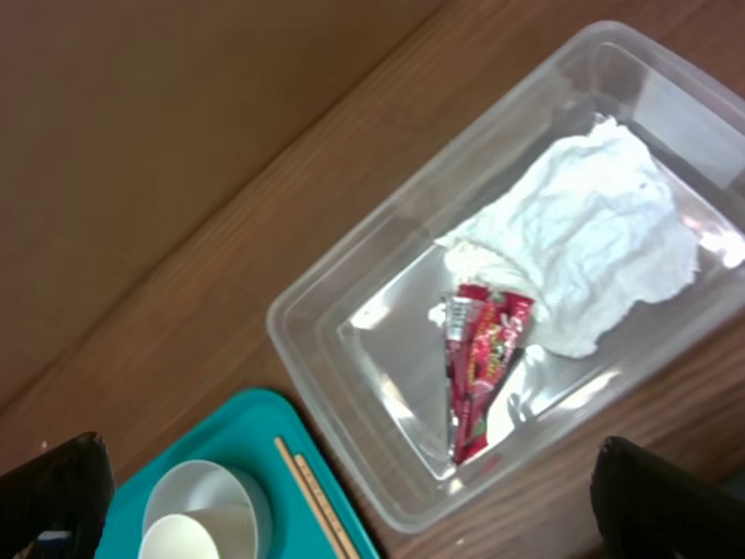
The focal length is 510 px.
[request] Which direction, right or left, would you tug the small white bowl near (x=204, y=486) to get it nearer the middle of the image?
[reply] Right.
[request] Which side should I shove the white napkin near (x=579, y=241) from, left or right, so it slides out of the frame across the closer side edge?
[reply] Left.
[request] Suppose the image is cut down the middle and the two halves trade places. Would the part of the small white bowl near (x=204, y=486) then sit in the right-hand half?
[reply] Yes.
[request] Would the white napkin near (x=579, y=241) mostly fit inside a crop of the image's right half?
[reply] Yes.
